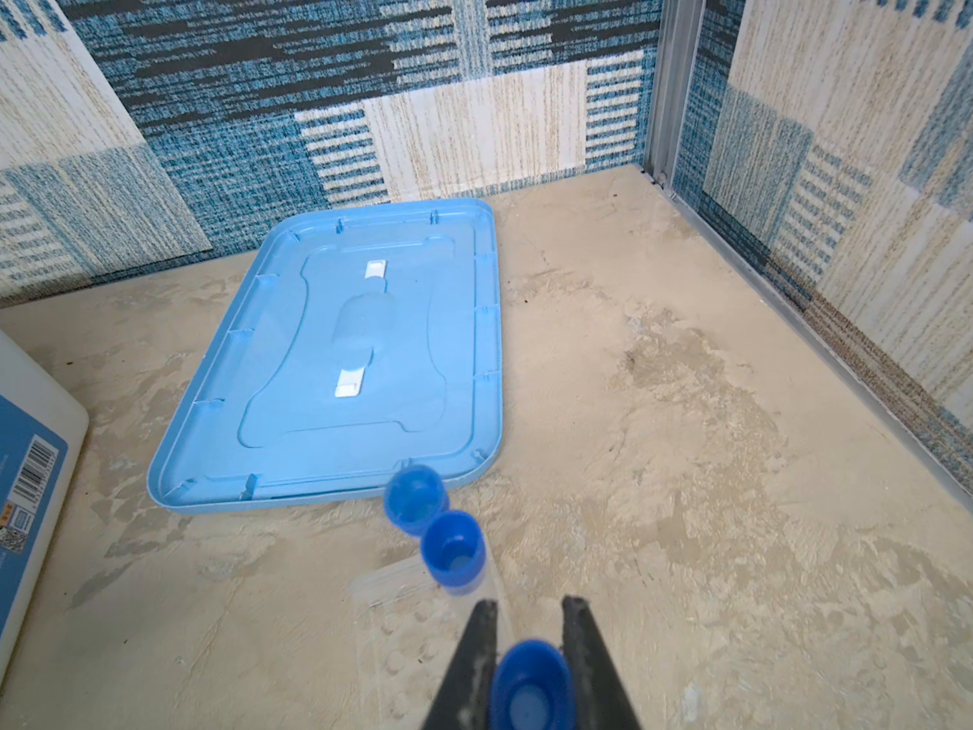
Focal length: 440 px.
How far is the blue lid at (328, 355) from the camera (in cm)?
36.4
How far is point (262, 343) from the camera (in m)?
0.384
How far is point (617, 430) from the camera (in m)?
0.318
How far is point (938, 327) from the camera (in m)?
0.321
